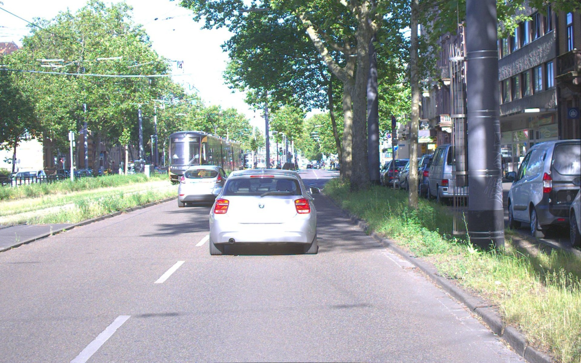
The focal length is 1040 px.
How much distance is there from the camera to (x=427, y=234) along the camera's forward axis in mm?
19120

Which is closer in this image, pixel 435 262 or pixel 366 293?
pixel 366 293

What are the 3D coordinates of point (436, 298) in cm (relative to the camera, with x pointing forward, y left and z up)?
(1161, -165, -134)

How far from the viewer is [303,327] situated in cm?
973

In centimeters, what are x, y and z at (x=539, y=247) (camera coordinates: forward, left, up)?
(1625, -393, -108)

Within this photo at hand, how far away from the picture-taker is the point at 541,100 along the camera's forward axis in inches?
2154

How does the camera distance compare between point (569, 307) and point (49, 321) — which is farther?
point (49, 321)

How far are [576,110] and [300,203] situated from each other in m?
35.6

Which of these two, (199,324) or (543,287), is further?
(543,287)

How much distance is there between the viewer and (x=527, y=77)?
191ft

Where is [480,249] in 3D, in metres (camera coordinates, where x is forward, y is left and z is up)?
(15.27, -2.82, -1.05)

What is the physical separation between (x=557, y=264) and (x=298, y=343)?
4.86m

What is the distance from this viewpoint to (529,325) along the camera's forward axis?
8.65m

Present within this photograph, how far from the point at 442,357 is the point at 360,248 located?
10099mm

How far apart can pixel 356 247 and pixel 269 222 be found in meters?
3.16

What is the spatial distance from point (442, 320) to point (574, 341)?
2686 mm

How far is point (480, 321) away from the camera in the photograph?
9.86m

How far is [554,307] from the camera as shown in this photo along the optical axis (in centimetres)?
895

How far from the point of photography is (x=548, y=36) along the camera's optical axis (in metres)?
52.3

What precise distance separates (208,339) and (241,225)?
681cm

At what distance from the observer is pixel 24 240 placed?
65.0ft

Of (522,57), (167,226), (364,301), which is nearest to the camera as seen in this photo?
(364,301)

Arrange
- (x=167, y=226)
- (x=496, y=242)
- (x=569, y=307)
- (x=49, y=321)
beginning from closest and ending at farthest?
(x=569, y=307)
(x=49, y=321)
(x=496, y=242)
(x=167, y=226)
